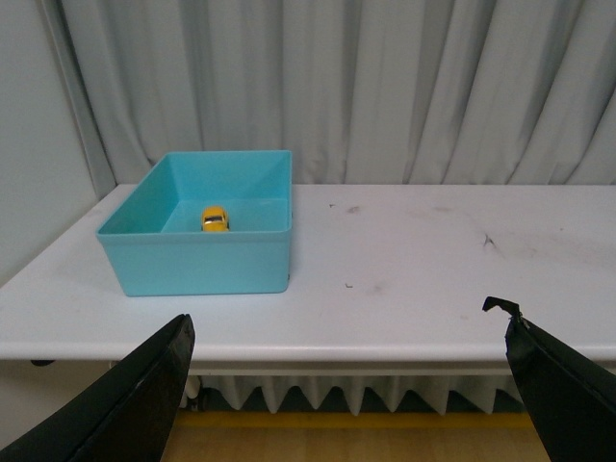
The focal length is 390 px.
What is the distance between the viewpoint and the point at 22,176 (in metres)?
0.561

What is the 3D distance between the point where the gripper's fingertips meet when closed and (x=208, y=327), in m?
0.385

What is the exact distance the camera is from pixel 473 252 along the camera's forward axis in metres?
0.604

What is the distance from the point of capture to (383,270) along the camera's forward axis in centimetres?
56.4

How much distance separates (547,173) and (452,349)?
50.6 centimetres

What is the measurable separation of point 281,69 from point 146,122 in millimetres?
268

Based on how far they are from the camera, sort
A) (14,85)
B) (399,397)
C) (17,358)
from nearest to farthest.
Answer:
(17,358) < (14,85) < (399,397)

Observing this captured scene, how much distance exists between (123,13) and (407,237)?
59.6cm

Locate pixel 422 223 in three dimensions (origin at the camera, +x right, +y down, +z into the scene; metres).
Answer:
(0.206, -0.023, 0.691)

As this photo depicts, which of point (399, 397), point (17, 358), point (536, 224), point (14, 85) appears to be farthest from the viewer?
point (399, 397)

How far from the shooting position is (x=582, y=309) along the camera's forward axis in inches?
19.35

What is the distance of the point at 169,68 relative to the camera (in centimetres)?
64.2

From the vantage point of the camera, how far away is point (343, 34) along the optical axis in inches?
24.68

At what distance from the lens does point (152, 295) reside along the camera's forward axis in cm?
49.9

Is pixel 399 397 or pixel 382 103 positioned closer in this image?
pixel 382 103

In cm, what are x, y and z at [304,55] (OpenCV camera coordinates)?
(-0.5, -30.2, 63.8)

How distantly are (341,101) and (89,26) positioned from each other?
428 millimetres

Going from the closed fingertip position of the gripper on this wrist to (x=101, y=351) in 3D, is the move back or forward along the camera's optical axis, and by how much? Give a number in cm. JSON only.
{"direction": "forward", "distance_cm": 32.0}

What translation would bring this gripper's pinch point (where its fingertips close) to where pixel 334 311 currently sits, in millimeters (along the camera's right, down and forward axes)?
(25, 73, 382)

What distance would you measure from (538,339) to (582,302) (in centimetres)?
52.2

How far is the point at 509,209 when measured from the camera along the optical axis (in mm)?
726

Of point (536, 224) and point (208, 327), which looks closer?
point (208, 327)

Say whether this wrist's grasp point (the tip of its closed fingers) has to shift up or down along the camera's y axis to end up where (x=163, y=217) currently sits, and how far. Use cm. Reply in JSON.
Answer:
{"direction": "up", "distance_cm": 5.6}

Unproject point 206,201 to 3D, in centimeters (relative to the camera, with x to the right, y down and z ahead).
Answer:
(-19.8, -6.9, 75.3)

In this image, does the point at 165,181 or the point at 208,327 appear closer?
the point at 208,327

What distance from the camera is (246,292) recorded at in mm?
501

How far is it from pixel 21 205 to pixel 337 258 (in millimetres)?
469
